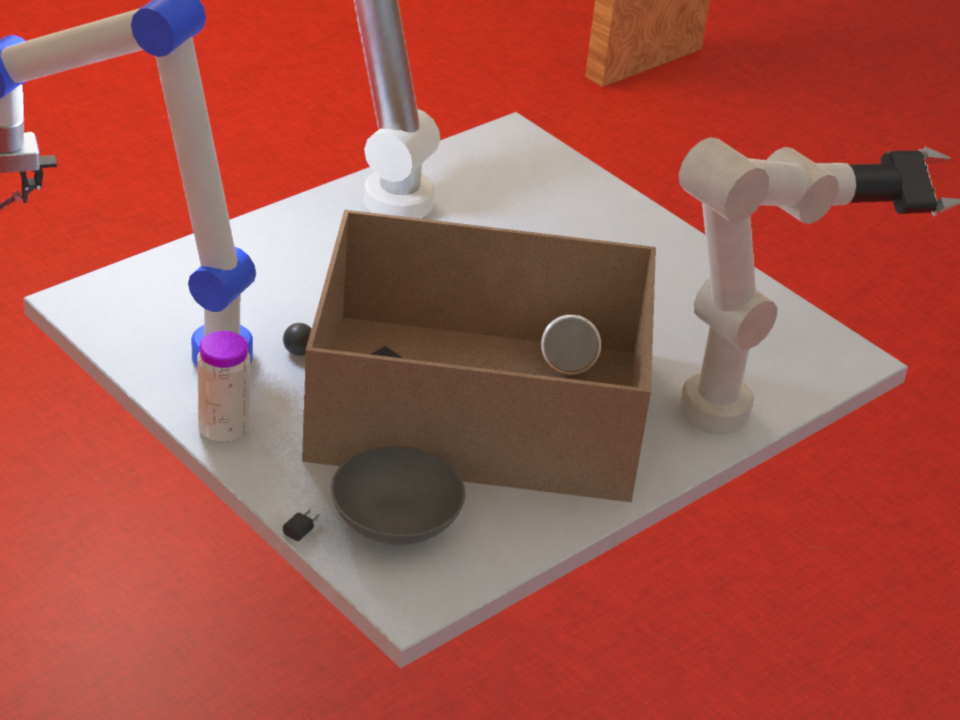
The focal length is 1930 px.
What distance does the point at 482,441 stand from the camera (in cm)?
227.6

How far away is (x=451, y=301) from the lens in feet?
8.269

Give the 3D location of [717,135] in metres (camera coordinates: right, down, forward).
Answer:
(0.555, -0.525, 4.503)

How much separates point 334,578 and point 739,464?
0.550m

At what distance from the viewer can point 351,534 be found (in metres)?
2.228

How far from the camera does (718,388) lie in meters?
2.406

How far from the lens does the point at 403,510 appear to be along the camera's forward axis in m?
2.262

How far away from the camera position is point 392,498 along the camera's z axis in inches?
89.62

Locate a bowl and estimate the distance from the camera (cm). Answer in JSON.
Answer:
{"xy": [397, 494], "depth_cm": 228.2}

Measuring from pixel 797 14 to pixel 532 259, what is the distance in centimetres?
278.1

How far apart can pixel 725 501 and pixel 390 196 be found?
1.054 metres

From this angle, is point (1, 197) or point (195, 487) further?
point (1, 197)

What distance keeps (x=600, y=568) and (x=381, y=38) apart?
43.79 inches

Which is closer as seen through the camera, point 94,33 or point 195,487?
point 94,33

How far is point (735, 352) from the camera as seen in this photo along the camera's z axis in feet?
7.780

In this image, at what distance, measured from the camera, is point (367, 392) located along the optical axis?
2247mm

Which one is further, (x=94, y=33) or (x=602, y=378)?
(x=602, y=378)

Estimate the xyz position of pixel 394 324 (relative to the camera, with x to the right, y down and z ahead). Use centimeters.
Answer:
(-11.3, -4.7, 255.0)
